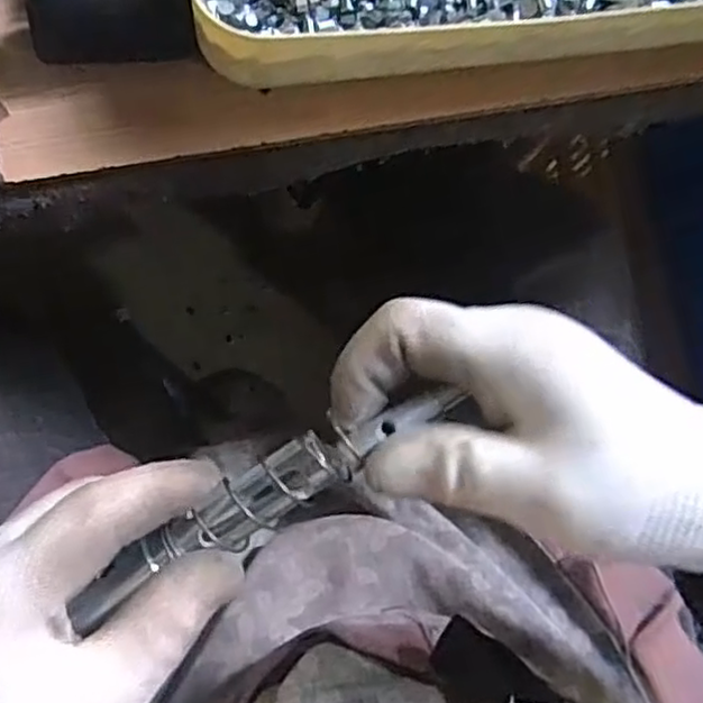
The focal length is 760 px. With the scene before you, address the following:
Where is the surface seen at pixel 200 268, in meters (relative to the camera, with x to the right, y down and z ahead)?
(-0.186, -0.102, 0.911)

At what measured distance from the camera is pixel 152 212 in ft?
2.92

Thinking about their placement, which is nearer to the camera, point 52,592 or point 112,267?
point 52,592

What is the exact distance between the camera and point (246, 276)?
0.91 metres

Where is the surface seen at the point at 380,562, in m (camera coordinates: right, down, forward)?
(0.015, 0.121, 0.452)

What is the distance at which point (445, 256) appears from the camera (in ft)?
2.74

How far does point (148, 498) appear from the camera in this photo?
23.0cm

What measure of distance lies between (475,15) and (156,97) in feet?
0.43

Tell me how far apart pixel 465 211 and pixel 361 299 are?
0.15 metres

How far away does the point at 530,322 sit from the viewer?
0.24 metres

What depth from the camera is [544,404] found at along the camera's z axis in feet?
0.76

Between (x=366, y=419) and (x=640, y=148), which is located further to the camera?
(x=640, y=148)

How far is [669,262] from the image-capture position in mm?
668

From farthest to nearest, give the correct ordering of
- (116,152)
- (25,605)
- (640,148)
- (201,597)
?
(640,148), (116,152), (201,597), (25,605)

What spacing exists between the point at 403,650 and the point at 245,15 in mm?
294

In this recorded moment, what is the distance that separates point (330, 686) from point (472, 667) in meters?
0.06

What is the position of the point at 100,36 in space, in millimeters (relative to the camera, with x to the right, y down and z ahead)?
(-103, -129, 294)

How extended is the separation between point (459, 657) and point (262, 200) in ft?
2.10

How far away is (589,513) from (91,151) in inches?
8.94

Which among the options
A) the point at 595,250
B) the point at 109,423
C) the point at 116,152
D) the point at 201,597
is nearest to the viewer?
the point at 201,597

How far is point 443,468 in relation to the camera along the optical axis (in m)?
0.23

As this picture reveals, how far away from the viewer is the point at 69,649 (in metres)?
0.22
